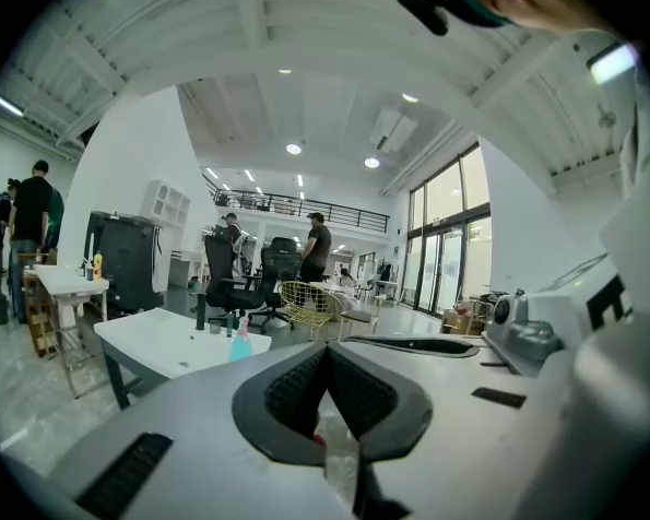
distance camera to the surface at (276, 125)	15 ft
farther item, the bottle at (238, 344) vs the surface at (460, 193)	The surface at (460, 193)
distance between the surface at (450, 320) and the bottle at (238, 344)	10 ft
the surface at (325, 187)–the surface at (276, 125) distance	10 ft
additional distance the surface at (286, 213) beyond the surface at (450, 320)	13 ft
